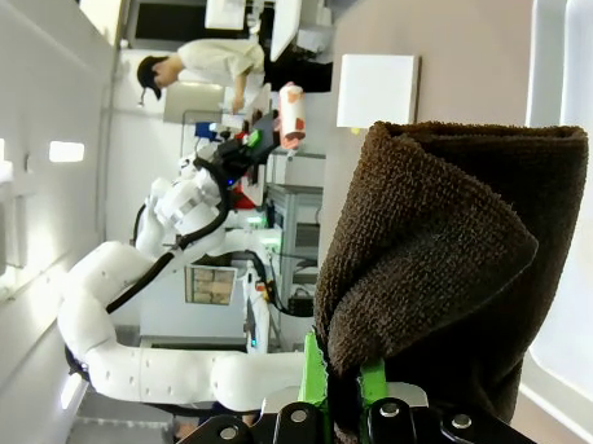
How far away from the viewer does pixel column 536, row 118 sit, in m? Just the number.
0.35
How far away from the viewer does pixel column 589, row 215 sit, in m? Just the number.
0.31
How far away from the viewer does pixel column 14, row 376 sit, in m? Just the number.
2.77
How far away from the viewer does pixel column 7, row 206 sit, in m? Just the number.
2.80
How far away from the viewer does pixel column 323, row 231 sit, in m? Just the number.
1.11
